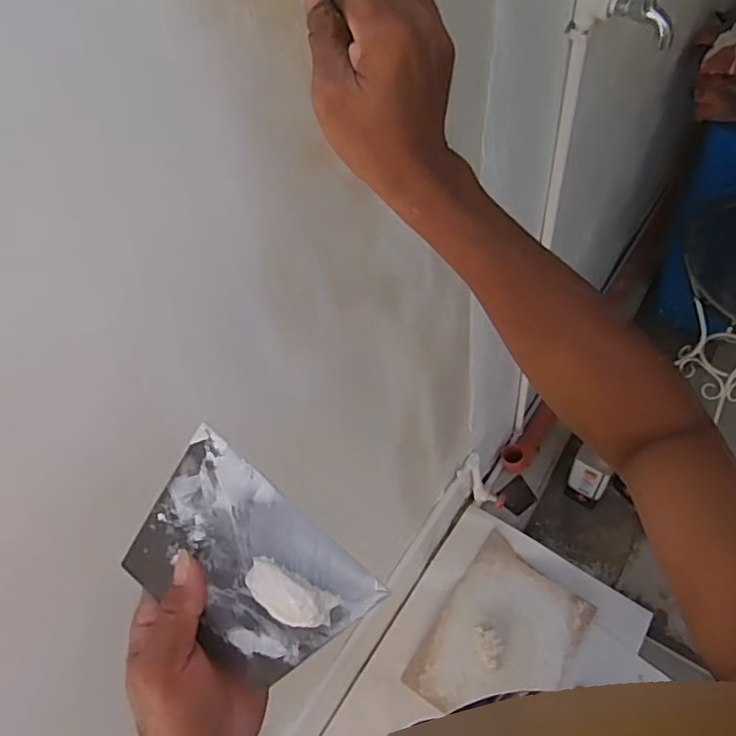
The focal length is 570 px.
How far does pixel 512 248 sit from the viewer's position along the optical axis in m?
0.369

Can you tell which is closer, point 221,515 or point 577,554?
point 221,515

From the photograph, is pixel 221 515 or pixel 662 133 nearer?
pixel 221 515

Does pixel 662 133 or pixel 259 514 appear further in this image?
pixel 662 133

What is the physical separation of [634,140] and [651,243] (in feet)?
0.998

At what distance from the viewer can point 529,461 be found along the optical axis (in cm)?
156.0

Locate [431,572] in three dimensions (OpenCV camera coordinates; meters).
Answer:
(0.168, 0.540, 1.457)

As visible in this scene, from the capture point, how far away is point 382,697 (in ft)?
4.320

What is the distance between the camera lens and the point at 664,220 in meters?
1.594

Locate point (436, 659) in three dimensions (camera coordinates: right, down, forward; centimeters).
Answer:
(16.8, 71.8, 135.1)

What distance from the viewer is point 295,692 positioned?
3.768 feet

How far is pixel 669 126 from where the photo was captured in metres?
1.481

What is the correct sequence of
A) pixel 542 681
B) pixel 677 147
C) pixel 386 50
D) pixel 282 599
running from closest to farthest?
1. pixel 386 50
2. pixel 282 599
3. pixel 542 681
4. pixel 677 147

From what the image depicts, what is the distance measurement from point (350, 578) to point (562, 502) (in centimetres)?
132.7

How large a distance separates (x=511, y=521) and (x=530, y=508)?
0.097 metres

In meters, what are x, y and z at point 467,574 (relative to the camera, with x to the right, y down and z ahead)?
(0.264, 0.548, 1.457)

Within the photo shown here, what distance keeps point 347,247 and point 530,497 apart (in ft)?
3.994

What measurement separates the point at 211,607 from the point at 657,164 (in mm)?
1671

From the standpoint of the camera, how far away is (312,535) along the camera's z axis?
1.125 ft

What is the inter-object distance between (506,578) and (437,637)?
231 mm

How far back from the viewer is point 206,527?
354 millimetres

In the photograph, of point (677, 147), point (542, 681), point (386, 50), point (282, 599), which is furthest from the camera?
point (677, 147)

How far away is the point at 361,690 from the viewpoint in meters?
1.323
